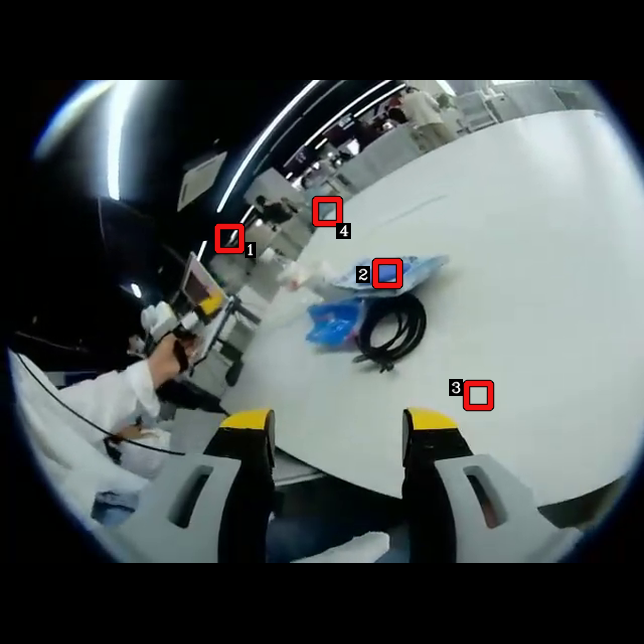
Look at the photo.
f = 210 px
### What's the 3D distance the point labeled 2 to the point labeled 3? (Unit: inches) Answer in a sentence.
The estimated distance from the point labeled 3 to the point labeled 2 is 9 inches.

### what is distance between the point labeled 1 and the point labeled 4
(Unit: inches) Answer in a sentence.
Measured in 3D, the distance from the point labeled 1 to the point labeled 4 is 108 inches.

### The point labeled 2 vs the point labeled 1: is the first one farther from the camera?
no

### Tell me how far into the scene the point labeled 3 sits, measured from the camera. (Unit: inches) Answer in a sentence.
The camera depth at the point labeled 3 is 6 inches.

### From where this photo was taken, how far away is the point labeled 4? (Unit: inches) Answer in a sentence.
Looking through the camera, the point labeled 4 is about 117 inches away.

